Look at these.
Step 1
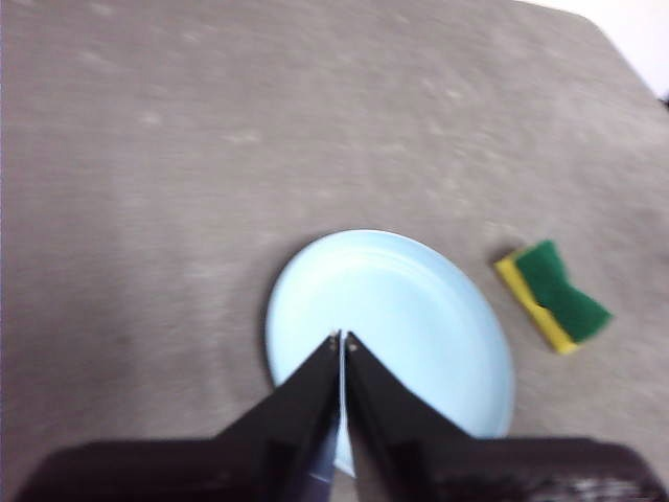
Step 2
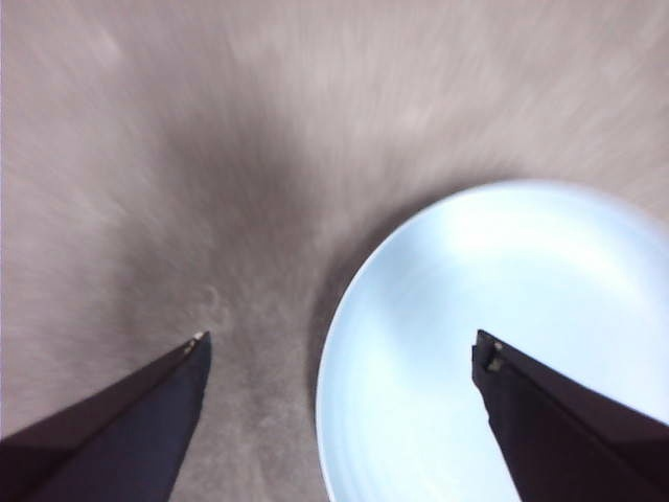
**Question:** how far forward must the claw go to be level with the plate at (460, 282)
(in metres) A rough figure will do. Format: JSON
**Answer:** {"value_m": 0.10}

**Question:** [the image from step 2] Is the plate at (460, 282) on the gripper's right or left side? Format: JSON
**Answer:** {"value": "right"}

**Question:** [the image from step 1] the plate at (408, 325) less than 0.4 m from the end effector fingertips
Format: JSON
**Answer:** {"value": true}

